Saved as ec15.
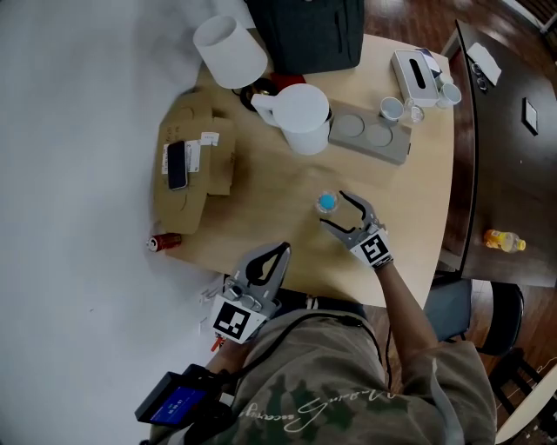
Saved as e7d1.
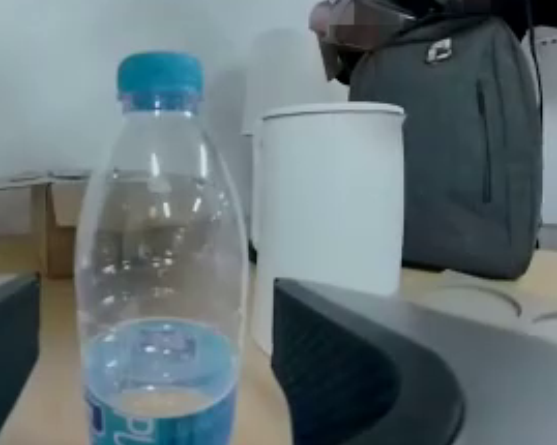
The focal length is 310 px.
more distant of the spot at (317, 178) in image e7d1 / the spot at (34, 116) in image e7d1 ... spot at (34, 116) in image e7d1
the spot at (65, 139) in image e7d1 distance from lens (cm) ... 52.3
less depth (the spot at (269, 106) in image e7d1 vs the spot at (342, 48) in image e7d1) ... spot at (269, 106) in image e7d1
